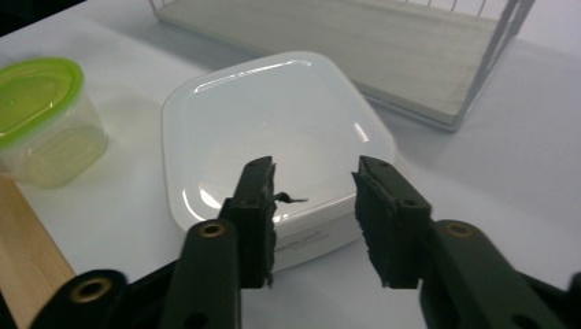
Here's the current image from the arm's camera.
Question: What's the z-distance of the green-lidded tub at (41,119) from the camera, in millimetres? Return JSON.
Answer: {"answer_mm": 196}

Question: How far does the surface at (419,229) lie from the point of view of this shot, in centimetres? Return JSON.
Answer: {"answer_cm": 7.3}

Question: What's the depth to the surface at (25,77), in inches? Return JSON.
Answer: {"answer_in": 9.0}

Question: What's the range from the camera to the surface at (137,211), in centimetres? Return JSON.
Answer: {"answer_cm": 21.9}

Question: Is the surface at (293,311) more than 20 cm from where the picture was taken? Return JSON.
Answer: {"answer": false}

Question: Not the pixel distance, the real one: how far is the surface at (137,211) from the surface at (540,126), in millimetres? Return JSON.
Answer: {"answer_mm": 308}

